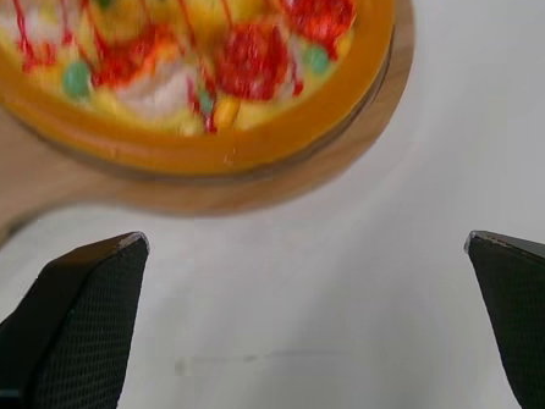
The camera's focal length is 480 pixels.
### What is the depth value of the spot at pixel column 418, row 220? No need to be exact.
19 cm

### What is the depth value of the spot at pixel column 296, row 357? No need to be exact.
17 cm

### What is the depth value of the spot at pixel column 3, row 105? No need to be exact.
15 cm

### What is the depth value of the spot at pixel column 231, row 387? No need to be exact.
16 cm

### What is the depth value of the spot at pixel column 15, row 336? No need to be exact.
6 cm

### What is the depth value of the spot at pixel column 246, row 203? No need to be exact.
17 cm

